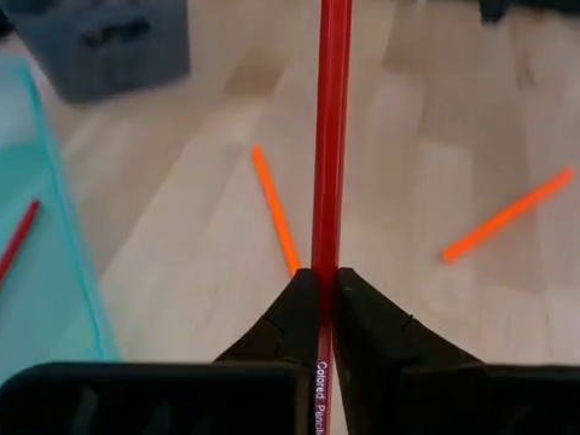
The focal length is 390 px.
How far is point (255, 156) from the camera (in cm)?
32.1
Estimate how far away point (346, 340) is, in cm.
8.1
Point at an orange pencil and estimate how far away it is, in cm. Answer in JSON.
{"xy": [545, 189], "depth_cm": 31.4}
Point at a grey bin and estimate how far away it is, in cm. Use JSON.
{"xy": [108, 46], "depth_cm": 32.2}
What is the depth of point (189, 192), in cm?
29.8
